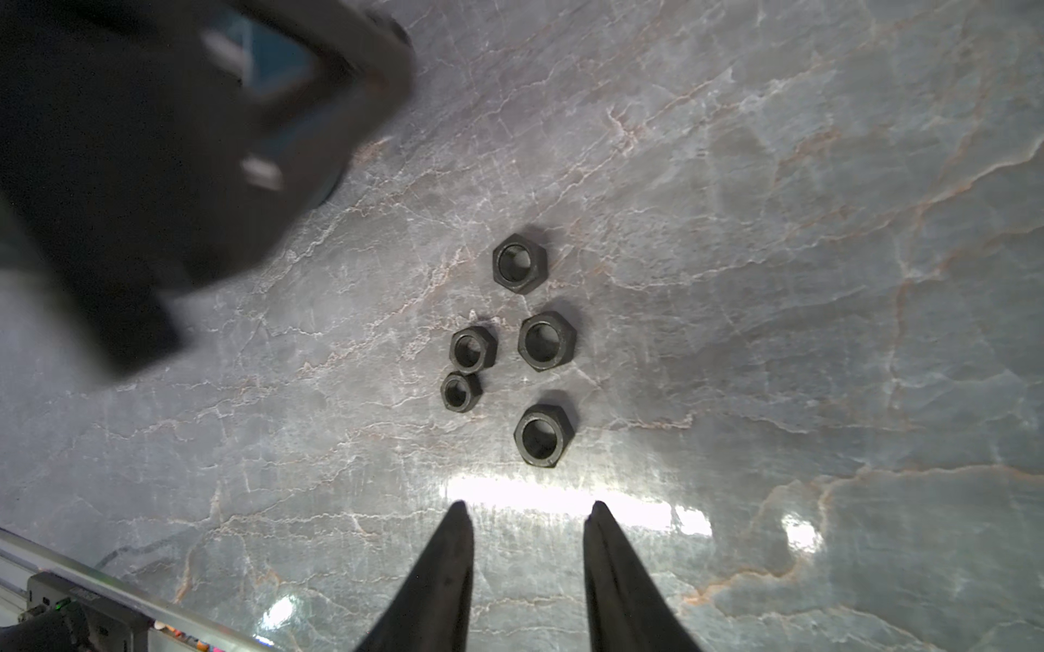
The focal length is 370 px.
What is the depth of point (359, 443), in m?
0.214
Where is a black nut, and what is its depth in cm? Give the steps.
Pixel: (520, 256)
Edges: (493, 250), (545, 280)
Apparent size = √((545 - 493)² + (280 - 250)²) = 60 px
True size ≈ 2.7 cm
Depth = focal length · true size / apparent size = 370 · 2.7 / 60 = 16.7 cm
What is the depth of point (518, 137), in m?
0.180
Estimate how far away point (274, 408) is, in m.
0.241
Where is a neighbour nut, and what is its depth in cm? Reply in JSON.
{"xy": [462, 390], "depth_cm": 18.8}
